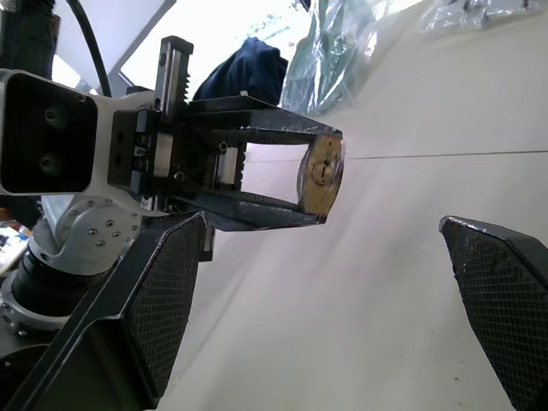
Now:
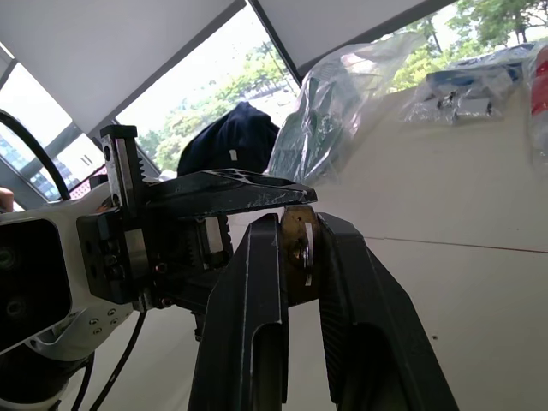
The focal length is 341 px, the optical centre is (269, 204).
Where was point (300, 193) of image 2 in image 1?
moved
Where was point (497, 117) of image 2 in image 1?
[536, 11]
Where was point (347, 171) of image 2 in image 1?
[364, 94]
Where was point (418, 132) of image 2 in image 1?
[441, 42]
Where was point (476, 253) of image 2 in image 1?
[506, 158]
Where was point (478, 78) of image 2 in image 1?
out of view
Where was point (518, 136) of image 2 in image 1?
out of view
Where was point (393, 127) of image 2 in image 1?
[413, 41]
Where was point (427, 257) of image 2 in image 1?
[452, 169]
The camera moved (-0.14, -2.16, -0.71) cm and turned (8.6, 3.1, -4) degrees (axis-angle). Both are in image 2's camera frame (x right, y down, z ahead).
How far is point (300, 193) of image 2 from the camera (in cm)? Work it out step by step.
Same point in image 1: it moved, so can't triangulate
Depth ≈ 9.7 cm
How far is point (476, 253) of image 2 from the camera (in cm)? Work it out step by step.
Same point in image 1: (506, 158)
Lens distortion: small
Without the rotation = (506, 158) rotated by (-8.6, -3.1, 4) degrees = (479, 225)
Parallax in y = 225 − 253 = -28 px
Pixels from centre = 225 − 204 = 21 px
Depth = (focal length × move down − pixels from centre × move ahead) / parallax = (341 × (-2.16) − 21 × (-0.71)) / (-28) = (-736.56 − (-14.91)) / (-28) = -721.65 / (-28) = 25.8 cm
